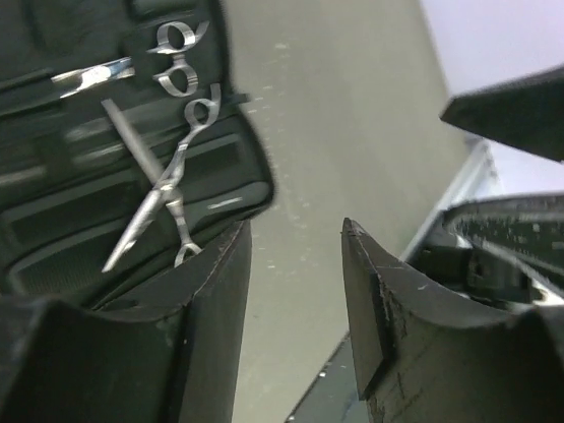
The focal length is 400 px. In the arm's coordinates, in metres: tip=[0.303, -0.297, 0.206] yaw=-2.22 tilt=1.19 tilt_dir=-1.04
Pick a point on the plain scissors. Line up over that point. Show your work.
Plain scissors: at (164, 193)
Going straight down, the gripper lands at: (130, 236)
Error right in the image: about 0.024 m
Error up in the image: about 0.032 m
Image right, in the arm's axes = (cos(yaw), sin(yaw)) = (cos(-2.22), sin(-2.22)) = (-0.605, -0.797)
Image up, in the arm's axes = (-sin(yaw), cos(yaw)) = (0.797, -0.605)
Move = error right * image right + error up * image up = 0.024 * (-0.605, -0.797) + 0.032 * (0.797, -0.605) = (0.011, -0.038) m
New position = tip + move = (0.303, -0.297) + (0.011, -0.038) = (0.314, -0.335) m
Length of the move = sqrt(0.011^2 + (-0.038)^2) = 0.040 m
Already lined up (within 0.02 m)? 0.040 >= 0.02, so no
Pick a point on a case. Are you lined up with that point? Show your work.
Case: at (54, 184)
Going straight down, the gripper lands at: (130, 236)
Error right in the image: about -0.048 m
Error up in the image: about 0.033 m
Image right, in the arm's axes = (cos(yaw), sin(yaw)) = (cos(-2.22), sin(-2.22)) = (-0.605, -0.797)
Image up, in the arm's axes = (-sin(yaw), cos(yaw)) = (0.797, -0.605)
Move = error right * image right + error up * image up = -0.048 * (-0.605, -0.797) + 0.033 * (0.797, -0.605) = (0.055, 0.018) m
New position = tip + move = (0.303, -0.297) + (0.055, 0.018) = (0.358, -0.279) m
Length of the move = sqrt(0.055^2 + 0.018^2) = 0.058 m
Lined up (within 0.02 m)? 0.058 >= 0.02, so no
